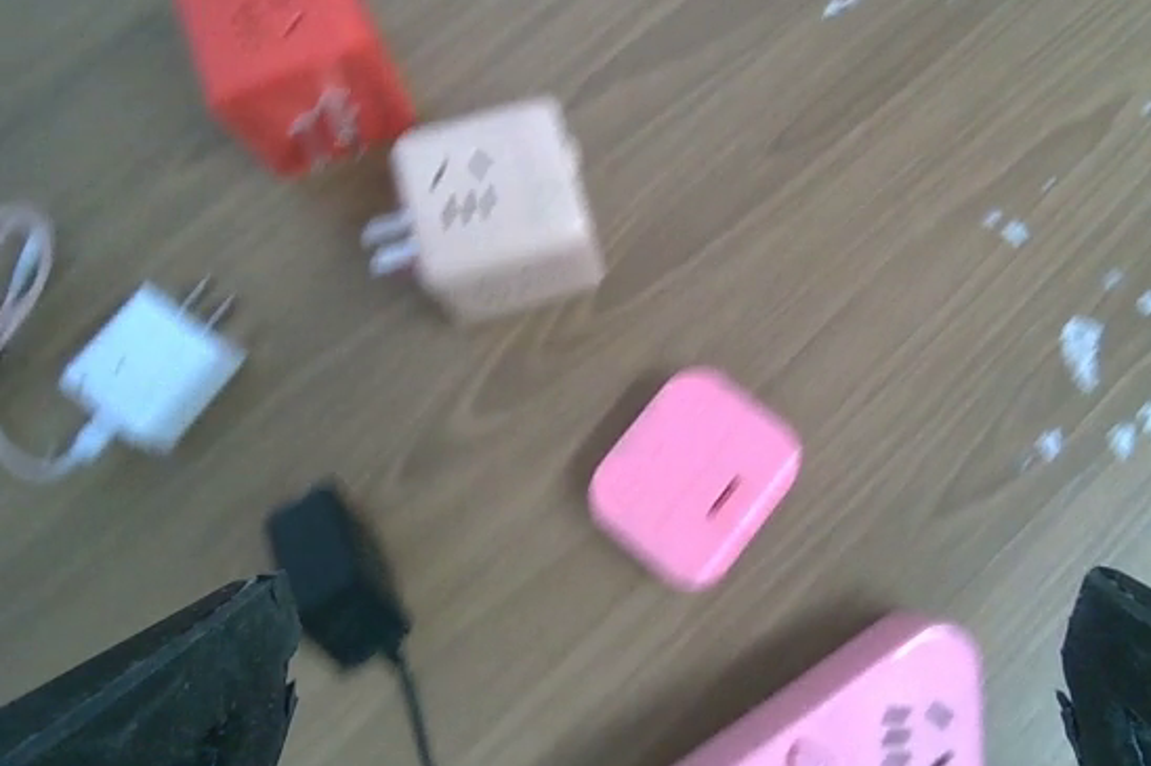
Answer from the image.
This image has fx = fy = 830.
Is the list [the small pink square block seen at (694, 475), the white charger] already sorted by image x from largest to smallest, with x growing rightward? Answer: Yes
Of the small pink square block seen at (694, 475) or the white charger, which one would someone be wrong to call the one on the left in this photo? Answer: The small pink square block
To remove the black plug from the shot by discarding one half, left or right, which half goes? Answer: Left
